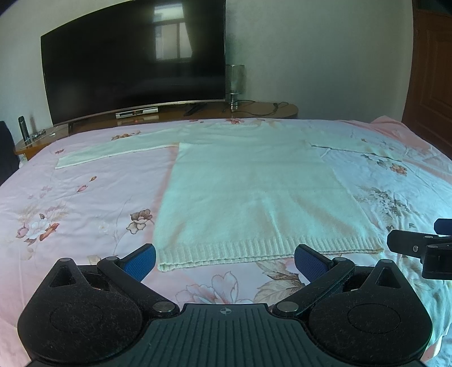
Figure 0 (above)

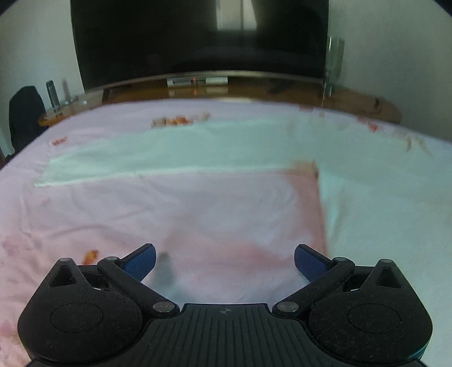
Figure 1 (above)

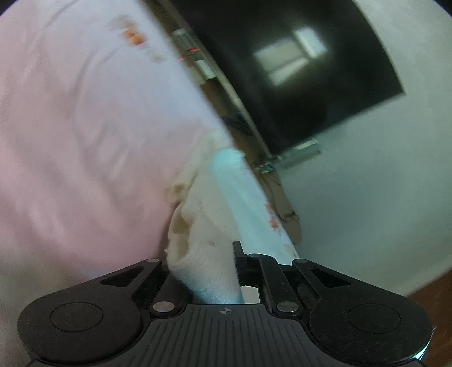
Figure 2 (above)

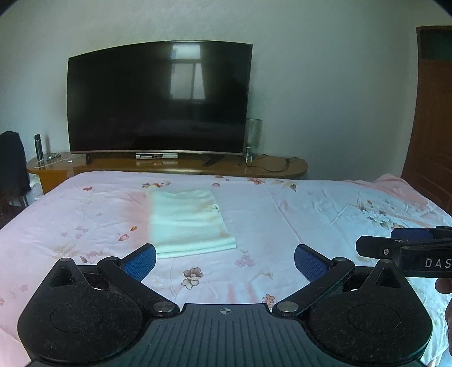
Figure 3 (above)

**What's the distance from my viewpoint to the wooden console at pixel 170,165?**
46.4 in.

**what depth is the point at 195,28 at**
43.3 in.

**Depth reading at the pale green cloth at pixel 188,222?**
19.6 in.

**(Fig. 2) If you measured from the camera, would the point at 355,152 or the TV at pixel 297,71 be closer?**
The TV at pixel 297,71.

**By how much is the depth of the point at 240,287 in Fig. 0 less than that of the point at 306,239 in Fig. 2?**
39.5 in.

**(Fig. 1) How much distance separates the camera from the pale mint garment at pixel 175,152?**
10.0 in.

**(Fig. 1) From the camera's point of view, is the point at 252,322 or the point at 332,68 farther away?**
The point at 332,68.

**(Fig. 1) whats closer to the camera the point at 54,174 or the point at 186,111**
The point at 54,174.

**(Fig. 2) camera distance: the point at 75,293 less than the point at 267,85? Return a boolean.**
True

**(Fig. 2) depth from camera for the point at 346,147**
38.1 in.

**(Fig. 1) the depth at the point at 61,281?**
2.6 in.

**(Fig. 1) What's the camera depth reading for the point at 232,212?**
7.2 in.

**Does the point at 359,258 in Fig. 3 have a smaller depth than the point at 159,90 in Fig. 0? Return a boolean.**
True

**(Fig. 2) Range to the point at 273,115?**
29.5 in.

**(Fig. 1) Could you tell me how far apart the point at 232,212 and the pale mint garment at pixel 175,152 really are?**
4.7 in.

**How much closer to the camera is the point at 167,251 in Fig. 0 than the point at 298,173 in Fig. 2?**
32.0 in.

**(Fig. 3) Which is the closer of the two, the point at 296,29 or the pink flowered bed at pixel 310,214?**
The pink flowered bed at pixel 310,214.

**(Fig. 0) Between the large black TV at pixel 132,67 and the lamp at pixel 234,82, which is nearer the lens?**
The large black TV.

